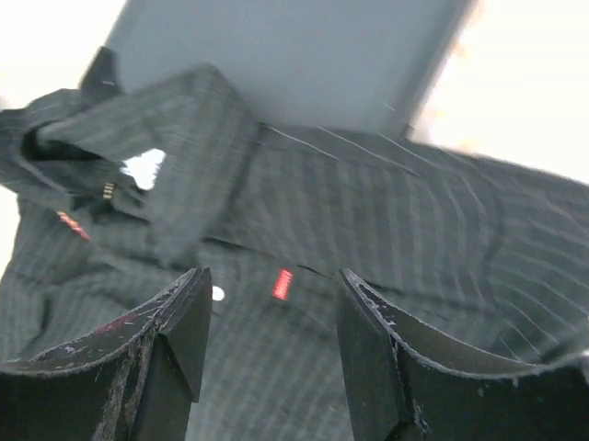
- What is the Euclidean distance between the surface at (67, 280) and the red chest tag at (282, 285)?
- Around 20.6 centimetres, point to point.
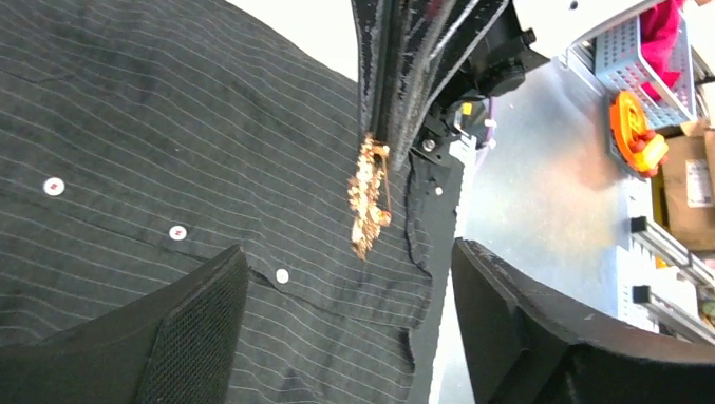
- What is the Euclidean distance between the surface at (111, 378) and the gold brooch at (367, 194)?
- Around 9.2 centimetres, point to point.
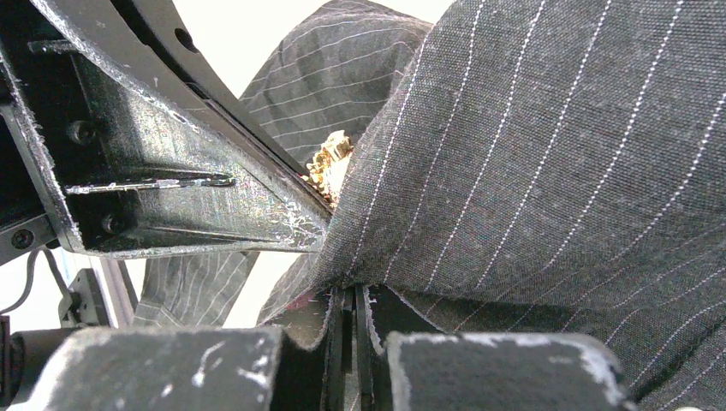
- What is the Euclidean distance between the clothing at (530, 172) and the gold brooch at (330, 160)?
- Around 5.7 centimetres, point to point.
